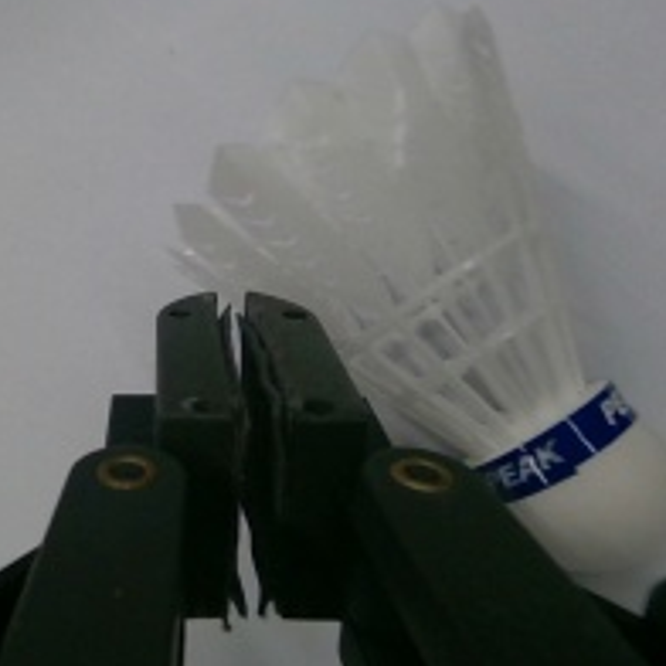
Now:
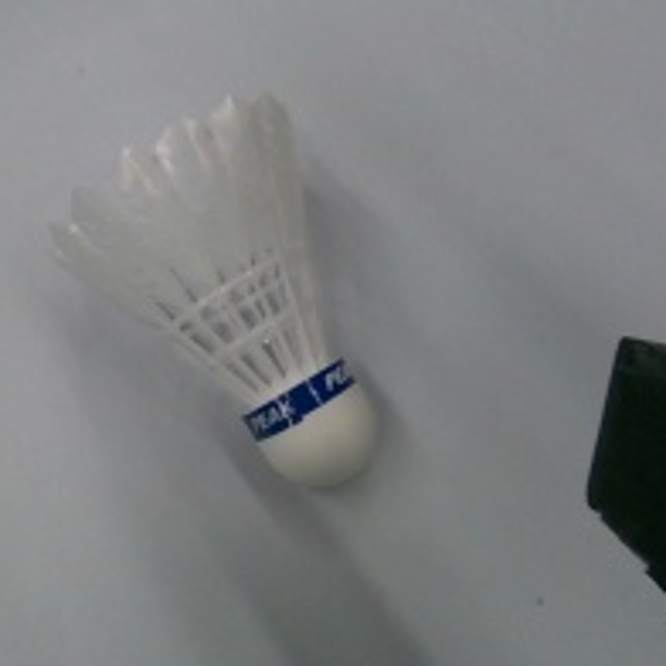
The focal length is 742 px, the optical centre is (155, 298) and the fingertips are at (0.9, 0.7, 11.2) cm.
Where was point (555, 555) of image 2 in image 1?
out of view
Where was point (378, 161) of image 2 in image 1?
[588, 134]
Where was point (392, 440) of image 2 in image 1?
out of view
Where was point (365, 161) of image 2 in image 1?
[569, 135]
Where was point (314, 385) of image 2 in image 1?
[578, 423]
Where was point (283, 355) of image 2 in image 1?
[530, 378]
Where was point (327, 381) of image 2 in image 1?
[605, 413]
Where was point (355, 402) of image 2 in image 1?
[643, 448]
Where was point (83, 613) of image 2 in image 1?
out of view
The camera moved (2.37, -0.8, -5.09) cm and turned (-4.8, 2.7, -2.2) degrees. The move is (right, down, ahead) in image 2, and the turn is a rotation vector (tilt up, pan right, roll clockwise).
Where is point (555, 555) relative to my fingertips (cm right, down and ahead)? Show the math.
Match in image 1: out of view, so can't triangulate
Estimated depth: about 16.0 cm
Right of the camera = (x - centre x) * depth / focal length = (555 - 155) * 16.0 / 742 = 8.6 cm
Down from the camera = (y - centre y) * depth / focal length = (555 - 298) * 16.0 / 742 = 5.5 cm
From the fingertips = (right, down, depth) - fingertips = (8.6, 5.5, 16.0) - (0.9, 0.7, 11.2) = (7.7, 4.8, 4.8) cm
Between the fingers? no
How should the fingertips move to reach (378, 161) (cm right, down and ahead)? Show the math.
Match in image 1: (588, 134)
Lens distortion: small
With the camera's turn undone = (588, 134) rotated by (4.8, -2.7, 2.2) degrees = (558, 89)
Disparity in x = 558 - 378 = 180 px
Pixels from centre = 558 - 155 = 403 px
Depth = (focal length * move right - pixels from centre * move ahead) / disparity = (742 * 2.37 - 403 * (-5.09)) / 180 = (1758.54 - (-2051.27)) / 180 = 3809.81 / 180 = 21.2 cm
Right of the camera = (x - centre x) * depth / focal length = (378 - 155) * 21.2 / 742 = 6.4 cm
Down from the camera = (y - centre y) * depth / focal length = (161 - 298) * 21.2 / 742 = -3.9 cm
From the fingertips = (right, down, depth) - fingertips = (6.4, -3.9, 21.2) - (0.9, 0.7, 11.2) = (5.5, -4.6, 10.0) cm
Between the fingers? no
